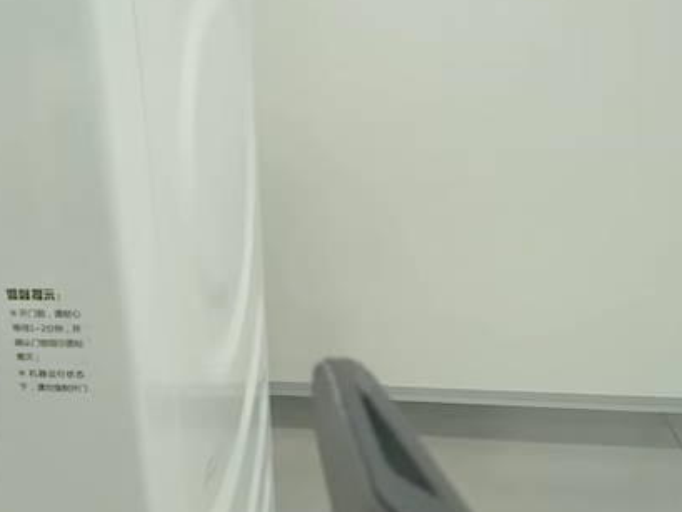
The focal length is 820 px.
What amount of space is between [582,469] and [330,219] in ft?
1.392

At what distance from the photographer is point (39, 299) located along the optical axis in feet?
0.987

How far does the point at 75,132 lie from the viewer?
283 millimetres

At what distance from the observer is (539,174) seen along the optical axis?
3.125 feet

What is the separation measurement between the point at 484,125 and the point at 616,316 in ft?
0.865

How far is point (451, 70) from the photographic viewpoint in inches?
36.07

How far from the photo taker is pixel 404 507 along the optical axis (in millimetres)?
90

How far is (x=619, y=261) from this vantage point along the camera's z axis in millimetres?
985

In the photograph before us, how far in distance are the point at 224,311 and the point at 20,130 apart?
234mm

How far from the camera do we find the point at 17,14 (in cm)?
27.0

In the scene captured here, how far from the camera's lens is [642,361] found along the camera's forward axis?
1.022m

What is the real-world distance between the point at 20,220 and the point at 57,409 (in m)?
0.081

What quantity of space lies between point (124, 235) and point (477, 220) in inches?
27.69

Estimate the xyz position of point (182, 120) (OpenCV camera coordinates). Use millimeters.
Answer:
(-75, -64, 386)

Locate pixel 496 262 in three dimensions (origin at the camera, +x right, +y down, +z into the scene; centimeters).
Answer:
(16.0, 0.8, 98.2)

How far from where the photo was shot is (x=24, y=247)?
294 mm

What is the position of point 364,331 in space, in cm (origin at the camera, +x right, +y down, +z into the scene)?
(2.2, 8.7, 100.9)
